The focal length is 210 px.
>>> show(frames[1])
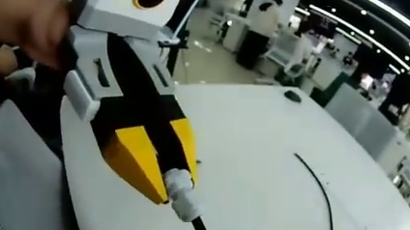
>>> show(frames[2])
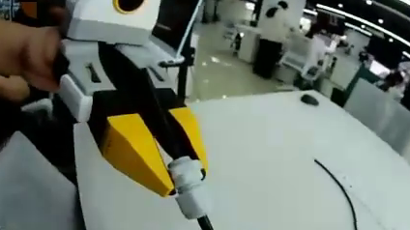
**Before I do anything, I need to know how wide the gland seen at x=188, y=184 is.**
0.016 metres.

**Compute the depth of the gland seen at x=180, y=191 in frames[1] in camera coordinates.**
0.115 metres.

